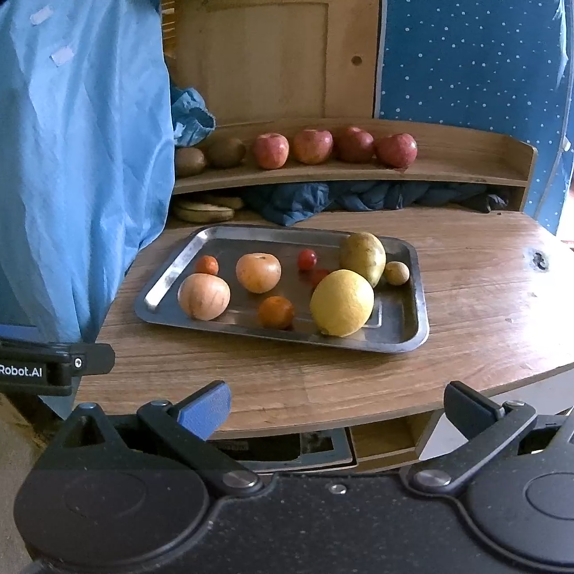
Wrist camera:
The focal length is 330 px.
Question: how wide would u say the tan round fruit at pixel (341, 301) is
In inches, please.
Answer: The tan round fruit at pixel (341, 301): about 2.3 inches.

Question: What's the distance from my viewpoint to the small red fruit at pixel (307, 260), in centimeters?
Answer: Roughly 38.5 centimeters from the viewpoint.

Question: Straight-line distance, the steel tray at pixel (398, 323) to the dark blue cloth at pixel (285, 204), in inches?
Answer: roughly 10.8 inches

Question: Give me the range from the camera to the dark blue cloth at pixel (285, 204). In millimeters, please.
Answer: The dark blue cloth at pixel (285, 204) sits about 489 millimeters away.

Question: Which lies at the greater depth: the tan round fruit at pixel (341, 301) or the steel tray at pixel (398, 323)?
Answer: The steel tray.

